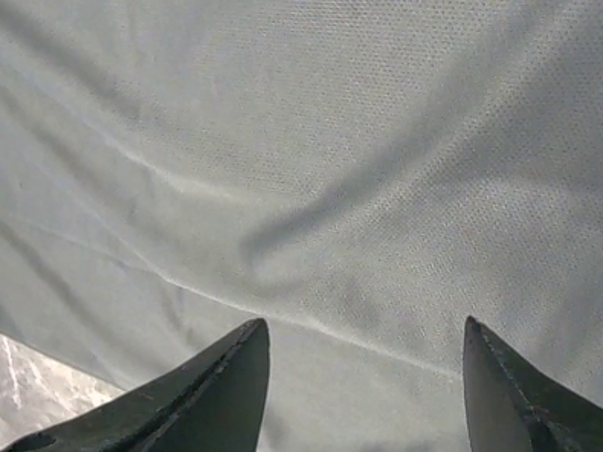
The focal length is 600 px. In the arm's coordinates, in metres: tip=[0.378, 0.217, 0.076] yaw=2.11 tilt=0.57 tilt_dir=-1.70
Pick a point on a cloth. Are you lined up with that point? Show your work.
Cloth: at (364, 124)
Going straight down, the gripper lands at: (454, 231)
Gap right in the picture ≈ -0.033 m
Gap up in the picture ≈ 0.031 m
Picture right, in the arm's axes = (cos(yaw), sin(yaw)) = (cos(2.11), sin(2.11)) = (-0.513, 0.858)
Picture up, in the arm's axes = (-sin(yaw), cos(yaw)) = (-0.858, -0.513)
Move = gap right × picture right + gap up × picture up = -0.033 × (-0.513, 0.858) + 0.031 × (-0.858, -0.513) = (-0.010, -0.044) m
Target = tip + move = (0.378, 0.217) + (-0.010, -0.044) = (0.368, 0.173) m
Distance to move = √((-0.010)² + (-0.044)²) = 0.045 m
Lined up (within 0.02 m)? 0.045 ≥ 0.02, so no
